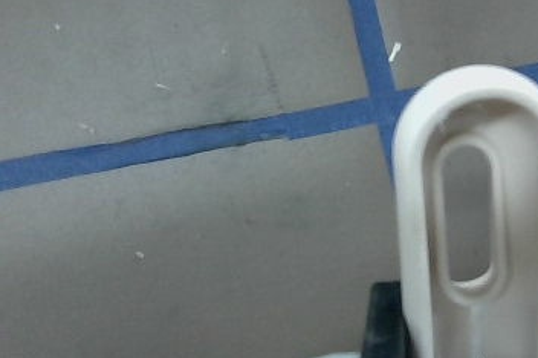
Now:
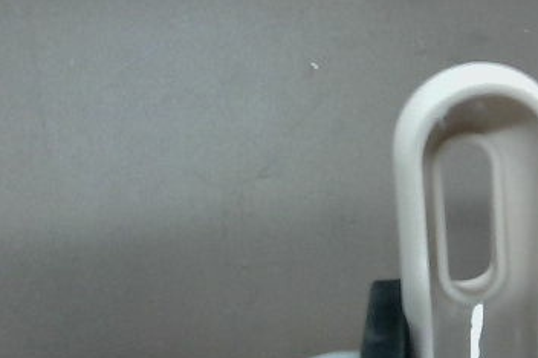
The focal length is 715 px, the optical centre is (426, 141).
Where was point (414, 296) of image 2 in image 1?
moved
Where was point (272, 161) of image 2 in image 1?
[112, 355]
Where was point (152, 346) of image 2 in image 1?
out of view
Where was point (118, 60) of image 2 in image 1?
out of view
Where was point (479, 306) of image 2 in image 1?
moved
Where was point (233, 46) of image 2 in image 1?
[55, 250]
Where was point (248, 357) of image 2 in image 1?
out of view
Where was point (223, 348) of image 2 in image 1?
out of view
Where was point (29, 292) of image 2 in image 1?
out of view
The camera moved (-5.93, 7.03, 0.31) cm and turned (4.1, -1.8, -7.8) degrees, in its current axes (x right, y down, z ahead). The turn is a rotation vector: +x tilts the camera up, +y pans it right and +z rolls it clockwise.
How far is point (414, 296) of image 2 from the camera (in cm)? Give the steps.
Same point in image 1: it moved, so can't triangulate
Depth by eye ≈ 13.7 cm
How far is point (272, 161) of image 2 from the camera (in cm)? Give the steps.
Same point in image 1: (112, 355)
Lens distortion: small
Corrected for the turn = (112, 355) rotated by (-4.1, 1.8, 7.8) degrees = (102, 364)
Shift in y = 364 − 161 = 203 px
Pixels from centre = 364 − 141 = 223 px
Depth = (focal length × move down − pixels from centre × move ahead) ÷ shift = (715 × 7.03 − 223 × 0.31) ÷ 203 = (5026.45 − 69.13) ÷ 203 = 4957.32 ÷ 203 = 24.4 cm
